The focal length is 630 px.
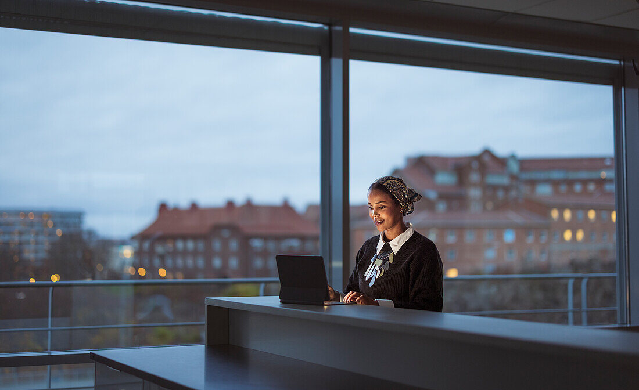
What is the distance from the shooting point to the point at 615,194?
5.86 metres

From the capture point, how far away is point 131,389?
7.57 feet

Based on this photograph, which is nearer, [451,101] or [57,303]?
[57,303]

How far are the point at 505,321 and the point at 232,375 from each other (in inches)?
35.5

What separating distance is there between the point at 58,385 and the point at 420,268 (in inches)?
108

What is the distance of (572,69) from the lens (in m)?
5.79

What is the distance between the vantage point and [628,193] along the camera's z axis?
579cm

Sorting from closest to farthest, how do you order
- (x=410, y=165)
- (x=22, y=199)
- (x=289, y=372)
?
(x=289, y=372) → (x=22, y=199) → (x=410, y=165)

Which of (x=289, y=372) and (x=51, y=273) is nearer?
(x=289, y=372)

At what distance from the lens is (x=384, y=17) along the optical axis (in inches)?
187

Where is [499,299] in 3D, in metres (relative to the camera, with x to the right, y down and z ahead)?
(1.52, 0.89, 5.38)

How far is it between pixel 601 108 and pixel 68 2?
4.63m

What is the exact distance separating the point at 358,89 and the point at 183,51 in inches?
53.7

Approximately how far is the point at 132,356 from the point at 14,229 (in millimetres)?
1988

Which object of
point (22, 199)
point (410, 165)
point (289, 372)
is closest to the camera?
point (289, 372)

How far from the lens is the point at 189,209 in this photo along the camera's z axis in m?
4.43

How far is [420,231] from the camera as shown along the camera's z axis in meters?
5.18

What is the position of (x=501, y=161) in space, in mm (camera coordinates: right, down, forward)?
(1572, -289, 5492)

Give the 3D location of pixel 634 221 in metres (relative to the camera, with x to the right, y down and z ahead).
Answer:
(2.85, 0.24, 5.74)

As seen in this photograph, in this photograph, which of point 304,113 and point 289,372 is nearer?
point 289,372

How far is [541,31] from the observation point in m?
5.32

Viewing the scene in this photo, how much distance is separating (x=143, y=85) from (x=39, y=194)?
100 cm

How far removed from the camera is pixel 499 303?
538 centimetres
